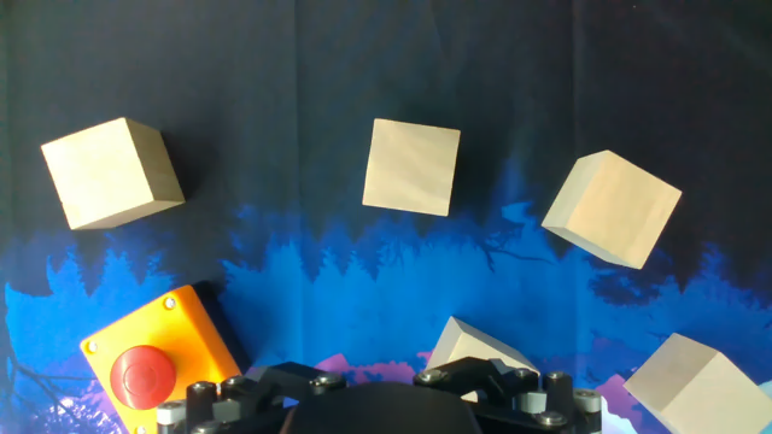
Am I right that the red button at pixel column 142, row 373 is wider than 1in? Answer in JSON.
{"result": true}
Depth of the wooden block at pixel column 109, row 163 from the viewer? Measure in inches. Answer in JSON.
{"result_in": 14}
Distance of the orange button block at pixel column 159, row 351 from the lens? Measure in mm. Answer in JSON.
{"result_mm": 335}
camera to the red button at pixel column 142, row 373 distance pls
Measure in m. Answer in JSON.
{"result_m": 0.33}
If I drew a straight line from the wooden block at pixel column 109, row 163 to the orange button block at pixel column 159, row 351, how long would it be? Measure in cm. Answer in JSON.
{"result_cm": 13}
